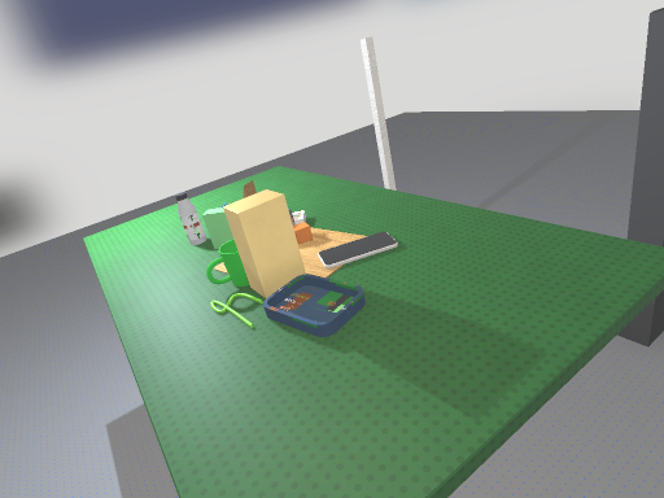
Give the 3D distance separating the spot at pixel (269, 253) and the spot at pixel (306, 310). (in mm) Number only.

130

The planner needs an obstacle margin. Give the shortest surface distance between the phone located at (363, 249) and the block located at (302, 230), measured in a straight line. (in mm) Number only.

88

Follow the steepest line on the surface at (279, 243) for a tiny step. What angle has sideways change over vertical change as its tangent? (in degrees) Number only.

0

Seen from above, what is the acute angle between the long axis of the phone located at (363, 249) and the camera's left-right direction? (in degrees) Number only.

15

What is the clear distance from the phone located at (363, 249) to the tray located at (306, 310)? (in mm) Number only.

58

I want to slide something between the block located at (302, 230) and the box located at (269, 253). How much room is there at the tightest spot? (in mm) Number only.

109

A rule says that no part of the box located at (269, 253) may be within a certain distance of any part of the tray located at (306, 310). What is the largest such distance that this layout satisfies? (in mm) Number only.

19

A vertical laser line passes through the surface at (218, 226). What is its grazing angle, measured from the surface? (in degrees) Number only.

0

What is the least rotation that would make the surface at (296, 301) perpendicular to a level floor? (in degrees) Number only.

89

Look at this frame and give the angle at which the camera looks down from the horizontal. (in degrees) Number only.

25

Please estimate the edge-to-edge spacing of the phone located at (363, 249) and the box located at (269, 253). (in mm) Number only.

43

